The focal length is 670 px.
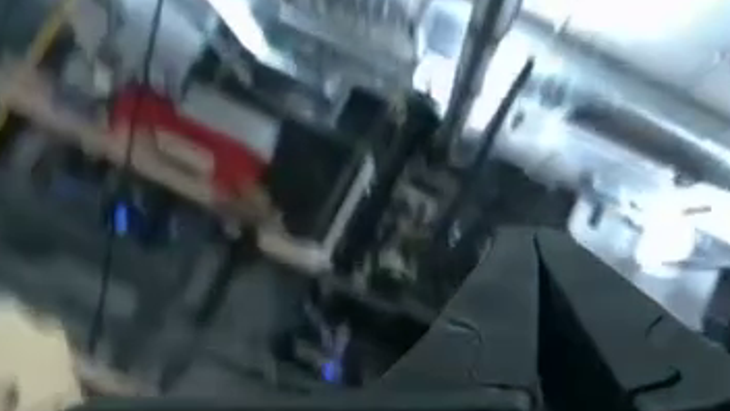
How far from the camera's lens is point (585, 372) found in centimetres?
7.1

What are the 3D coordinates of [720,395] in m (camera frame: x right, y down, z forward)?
(0.029, 0.016, 0.053)

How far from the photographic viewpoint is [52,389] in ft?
2.240

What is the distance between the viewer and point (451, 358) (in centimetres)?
6.5

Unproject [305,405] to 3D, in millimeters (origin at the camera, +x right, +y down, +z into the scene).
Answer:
(-3, 11, 38)

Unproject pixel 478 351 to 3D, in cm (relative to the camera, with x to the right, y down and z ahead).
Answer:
(1.1, 1.4, 6.6)

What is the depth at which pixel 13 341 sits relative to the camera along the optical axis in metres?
0.711

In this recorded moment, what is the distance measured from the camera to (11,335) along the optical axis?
0.715 metres

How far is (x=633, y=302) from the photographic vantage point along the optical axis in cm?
7.5

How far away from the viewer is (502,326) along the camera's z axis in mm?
71

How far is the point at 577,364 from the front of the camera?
0.074 m

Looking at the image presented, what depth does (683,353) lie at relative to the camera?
6.3cm
